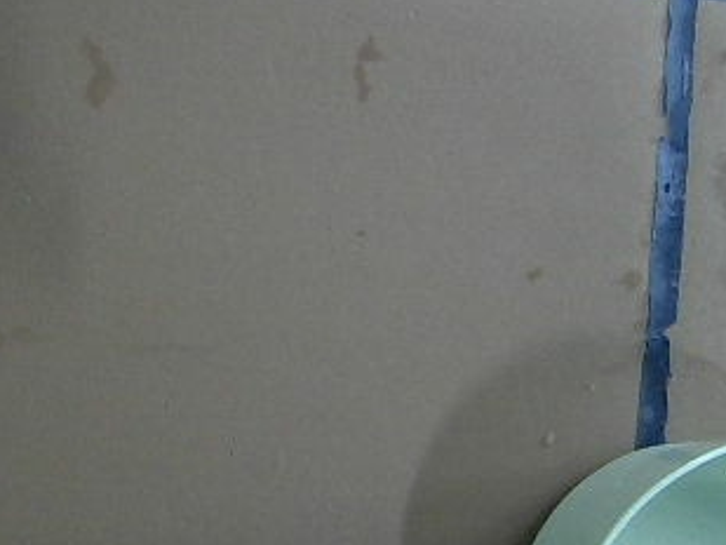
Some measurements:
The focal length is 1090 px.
How far is pixel (34, 245) from me, looking through this camera? [mm] Reply in plain English.
=> The camera is 259mm from pixel (34, 245).
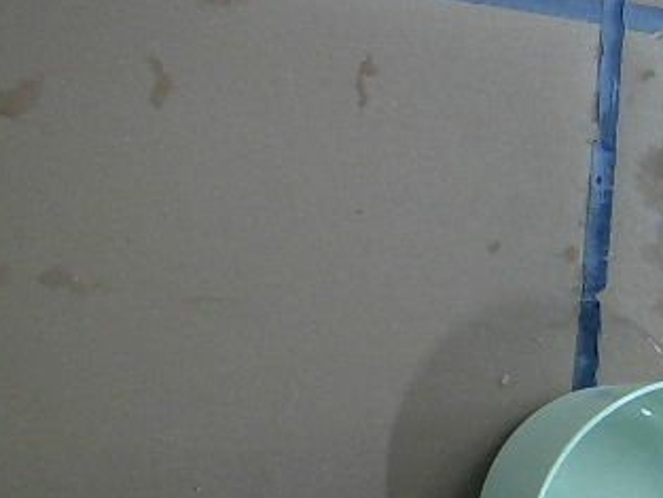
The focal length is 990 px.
How far is pixel (58, 289) from me, looking through this camera? [mm] Reply in plain English.
=> The camera is 292mm from pixel (58, 289).
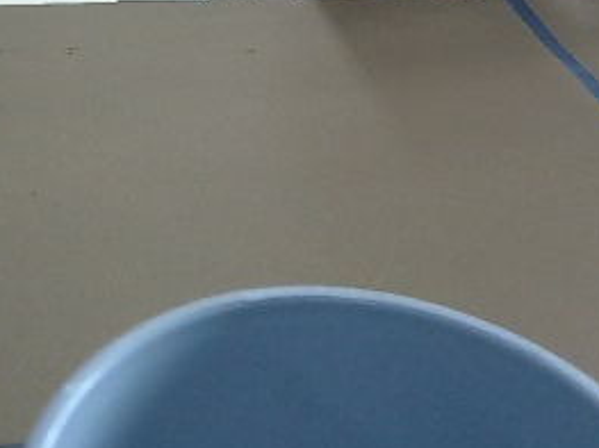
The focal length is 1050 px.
How far is pixel (42, 374) from me, looking through this camera? [mm] Reply in plain English.
=> The camera is 339mm from pixel (42, 374).
